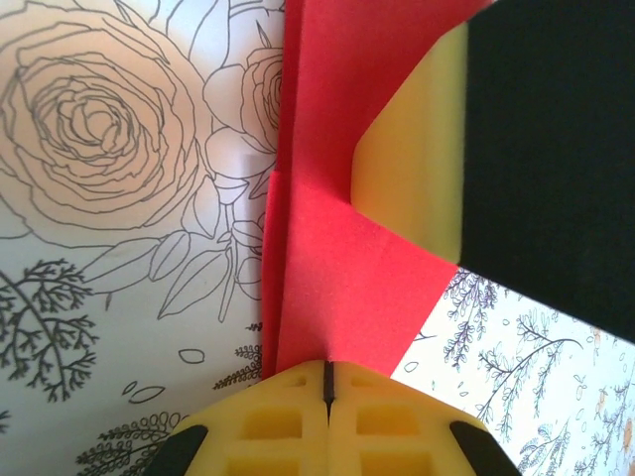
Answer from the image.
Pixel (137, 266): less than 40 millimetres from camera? No.
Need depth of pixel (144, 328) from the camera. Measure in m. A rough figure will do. The camera is 0.07 metres from pixel (144, 328).
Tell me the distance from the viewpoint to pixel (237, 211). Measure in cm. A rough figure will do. It's 8 centimetres away.
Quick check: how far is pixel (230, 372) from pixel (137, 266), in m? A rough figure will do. Close to 0.03 metres.
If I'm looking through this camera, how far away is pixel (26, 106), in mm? Roughly 61 millimetres from the viewpoint.
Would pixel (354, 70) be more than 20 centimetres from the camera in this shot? No.
